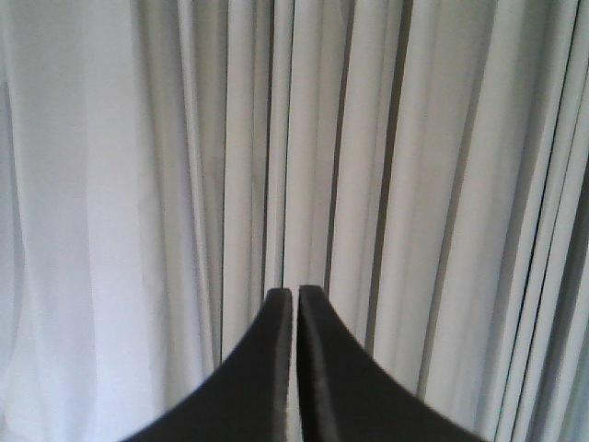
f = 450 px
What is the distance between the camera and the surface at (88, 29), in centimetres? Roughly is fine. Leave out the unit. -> 84
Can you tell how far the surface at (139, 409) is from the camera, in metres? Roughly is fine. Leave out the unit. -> 0.97
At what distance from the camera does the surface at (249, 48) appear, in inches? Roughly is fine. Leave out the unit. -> 35
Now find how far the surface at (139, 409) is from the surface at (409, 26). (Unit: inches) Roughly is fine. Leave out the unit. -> 37
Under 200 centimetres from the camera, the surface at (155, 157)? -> Yes
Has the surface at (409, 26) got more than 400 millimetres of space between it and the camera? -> Yes
